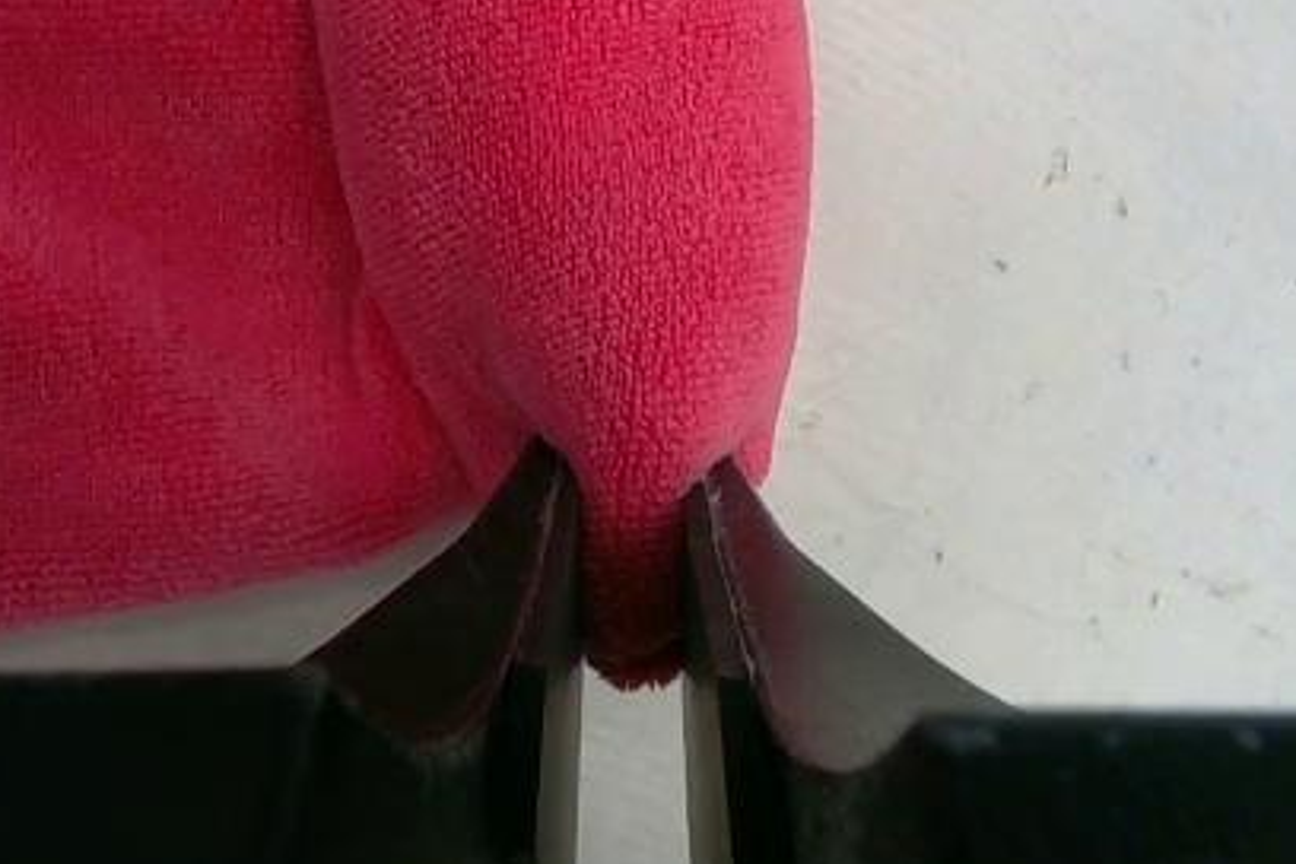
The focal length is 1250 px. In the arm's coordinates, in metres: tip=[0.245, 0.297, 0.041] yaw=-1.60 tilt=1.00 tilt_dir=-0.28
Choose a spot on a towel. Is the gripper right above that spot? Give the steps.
Towel: pixel (208, 74)
Going straight down, the gripper lands at: (633, 468)
Error right in the picture ≈ -0.048 m
Error up in the picture ≈ 0.049 m
Picture right, in the arm's axes = (cos(yaw), sin(yaw)) = (cos(-1.60), sin(-1.60)) = (-0.029, -1.000)
Picture up, in the arm's axes = (-sin(yaw), cos(yaw)) = (1.000, -0.029)
Move = error right × picture right + error up × picture up = -0.048 × (-0.029, -1.000) + 0.049 × (1.000, -0.029) = (0.050, 0.047) m
Goal = tip + move = (0.245, 0.297) + (0.050, 0.047) = (0.295, 0.344) m
Distance to move = √(0.050² + 0.047²) = 0.069 m
Lined up (within 0.02 m)? 0.069 ≥ 0.02, so no
